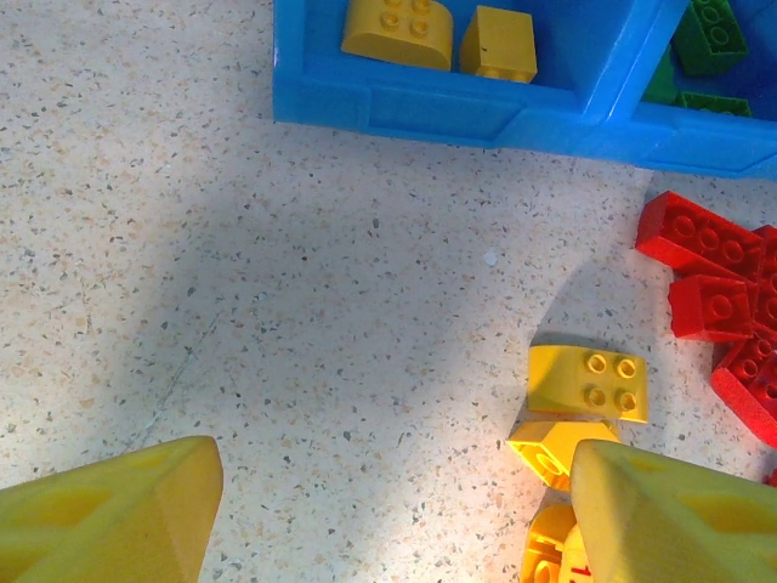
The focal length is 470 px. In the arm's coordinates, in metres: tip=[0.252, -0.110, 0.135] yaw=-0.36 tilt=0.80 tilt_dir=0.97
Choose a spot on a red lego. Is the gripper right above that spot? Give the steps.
Red lego: at (710, 306)
Where the gripper would land: (329, 448)
Gap right in the picture ≈ 0.193 m
Gap up in the picture ≈ 0.071 m
Picture right, in the arm's axes = (cos(yaw), sin(yaw)) = (cos(-0.36), sin(-0.36)) = (0.936, -0.352)
Picture up, in the arm's axes = (-sin(yaw), cos(yaw)) = (0.352, 0.936)
Move = gap right × picture right + gap up × picture up = 0.193 × (0.936, -0.352) + 0.071 × (0.352, 0.936) = (0.206, -0.001) m
Target = tip + move = (0.252, -0.110) + (0.206, -0.001) = (0.458, -0.111) m
Length of the move = √(0.206² + (-0.001)²) = 0.206 m
Lined up (within 0.02 m)? 0.206 ≥ 0.02, so no
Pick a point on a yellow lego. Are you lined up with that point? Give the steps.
Yellow lego: at (395, 30)
Where the gripper would land: (329, 448)
Gap right in the picture ≈ 0.023 m
Gap up in the picture ≈ 0.211 m
Picture right, in the arm's axes = (cos(yaw), sin(yaw)) = (cos(-0.36), sin(-0.36)) = (0.936, -0.352)
Picture up, in the arm's axes = (-sin(yaw), cos(yaw)) = (0.352, 0.936)
Move = gap right × picture right + gap up × picture up = 0.023 × (0.936, -0.352) + 0.211 × (0.352, 0.936) = (0.096, 0.189) m
Target = tip + move = (0.252, -0.110) + (0.096, 0.189) = (0.348, 0.079) m
Length of the move = √(0.096² + 0.189²) = 0.212 m
Lined up (within 0.02 m)? 0.212 ≥ 0.02, so no
